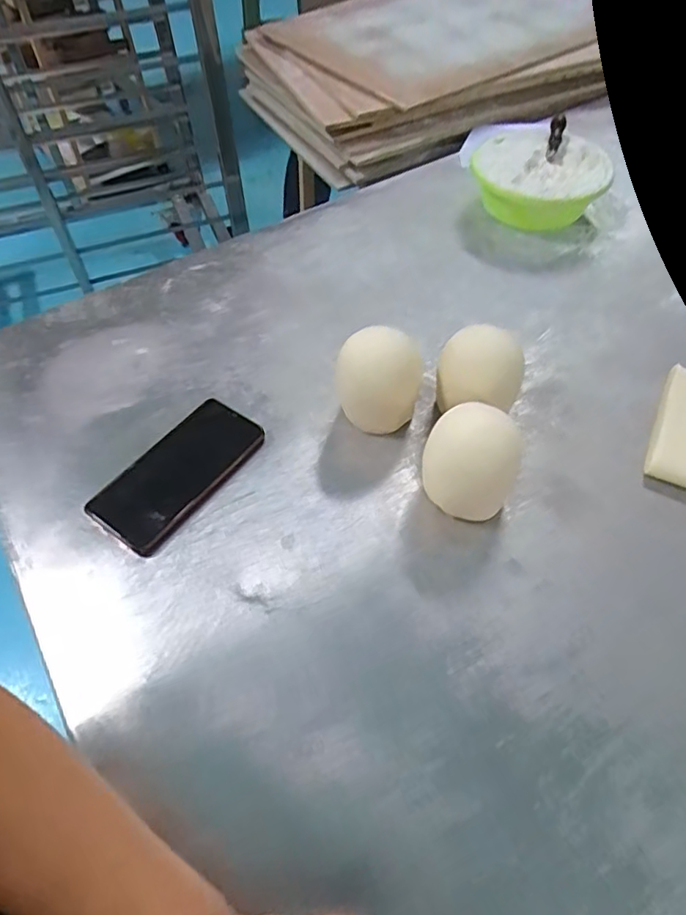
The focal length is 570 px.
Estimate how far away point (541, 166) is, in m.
0.705
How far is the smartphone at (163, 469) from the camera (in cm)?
51.6
